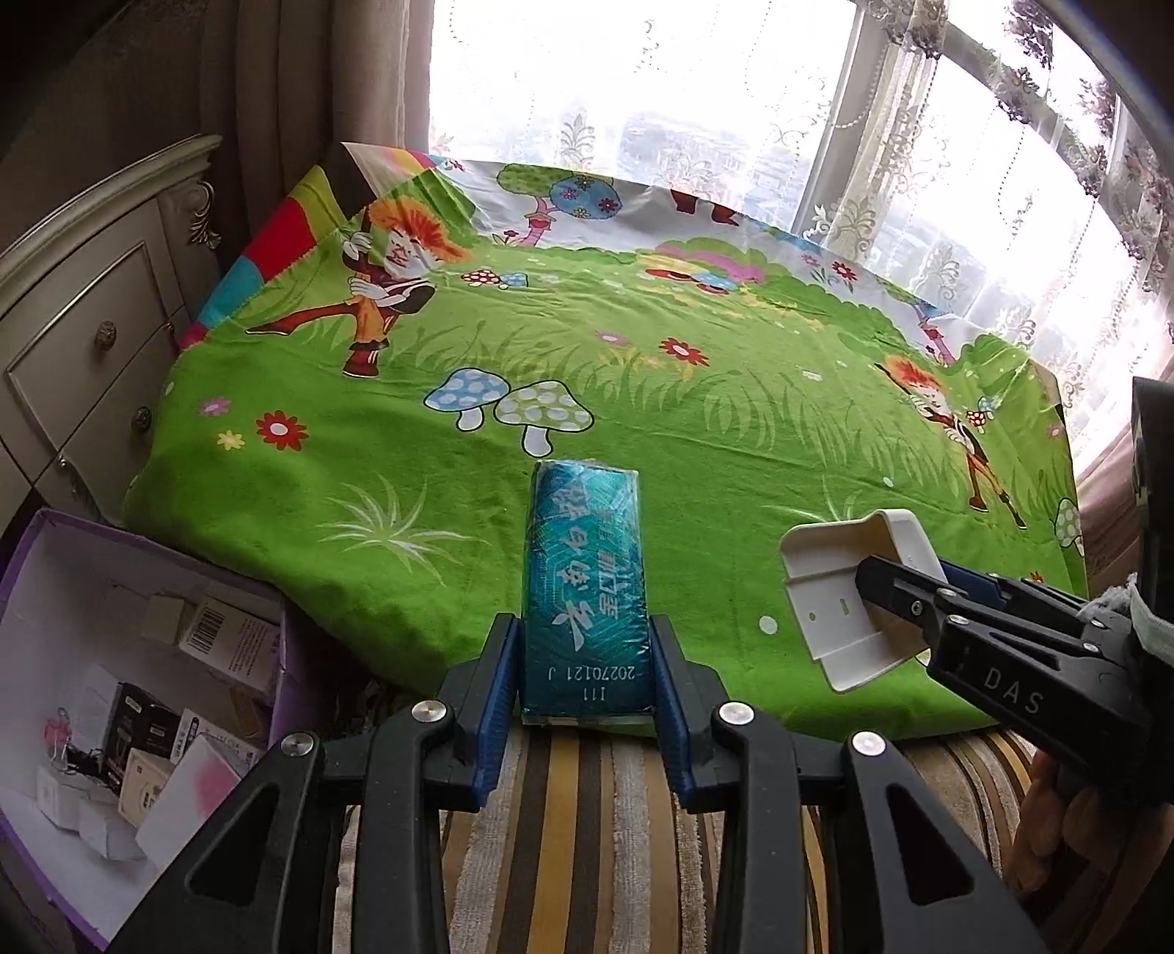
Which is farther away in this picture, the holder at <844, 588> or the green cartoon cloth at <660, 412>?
the green cartoon cloth

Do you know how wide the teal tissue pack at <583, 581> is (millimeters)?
30 millimeters

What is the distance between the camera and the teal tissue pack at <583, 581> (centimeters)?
11.0 centimeters

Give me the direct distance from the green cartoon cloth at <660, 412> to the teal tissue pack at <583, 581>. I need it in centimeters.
19.7 centimeters

